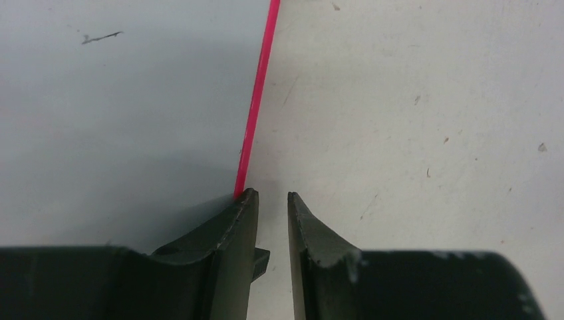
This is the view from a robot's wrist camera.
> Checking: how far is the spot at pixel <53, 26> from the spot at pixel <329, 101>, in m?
~0.137 meters
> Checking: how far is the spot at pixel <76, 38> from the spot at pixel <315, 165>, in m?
~0.135 meters
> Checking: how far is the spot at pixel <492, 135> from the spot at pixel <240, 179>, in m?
~0.217 meters
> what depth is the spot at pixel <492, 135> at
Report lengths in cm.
Somewhere near 23.9 centimeters.
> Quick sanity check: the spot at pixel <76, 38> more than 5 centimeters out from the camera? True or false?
true
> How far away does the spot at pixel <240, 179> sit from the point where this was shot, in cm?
About 16.3 centimeters from the camera.
